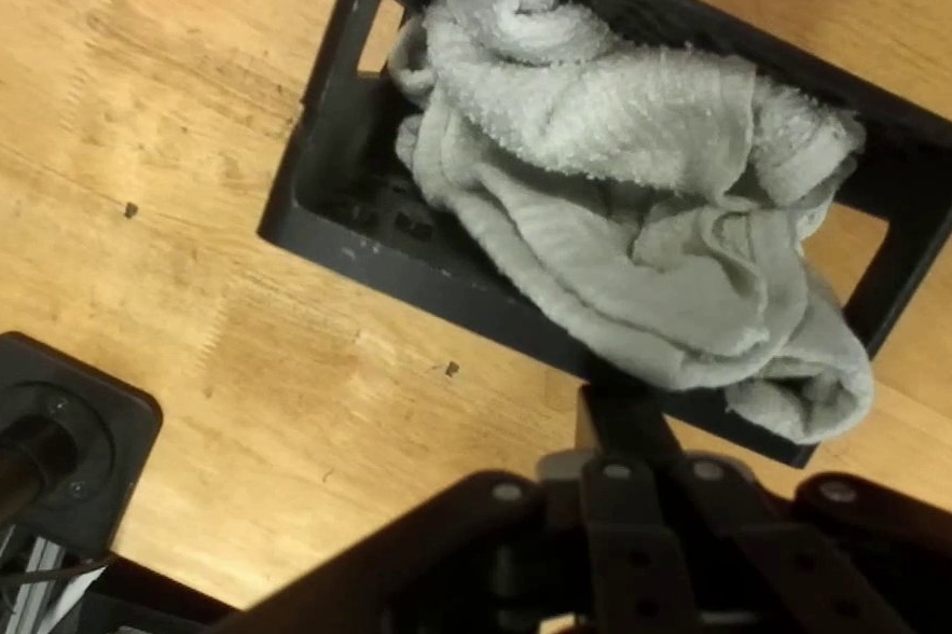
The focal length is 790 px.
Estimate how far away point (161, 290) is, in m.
0.317
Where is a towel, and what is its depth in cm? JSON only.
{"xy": [635, 167], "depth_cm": 18.4}
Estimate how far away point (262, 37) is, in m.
0.286
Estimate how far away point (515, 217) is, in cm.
18.4
